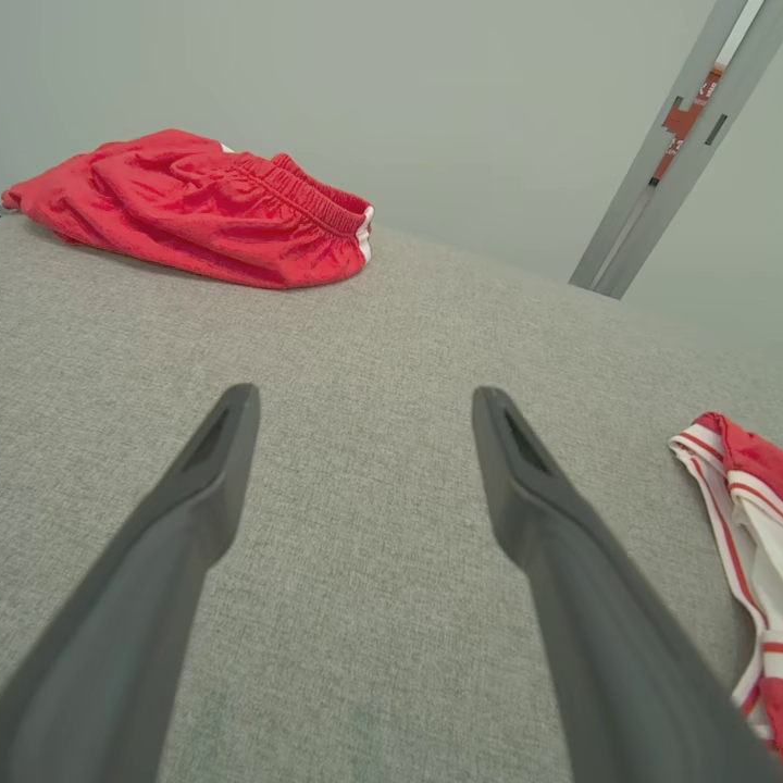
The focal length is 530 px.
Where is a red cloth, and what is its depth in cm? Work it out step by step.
Pixel: (206, 210)
Edges: (50, 170), (367, 244)
Apparent size = √((367 − 50)² + (244 − 170)²) = 326 px
Actual size ≈ 22.1 cm
Depth = focal length × actual size / apparent size = 530 × 22.1 / 326 = 35.9 cm
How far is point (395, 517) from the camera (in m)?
0.220
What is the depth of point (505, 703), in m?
0.178
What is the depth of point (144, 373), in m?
0.255
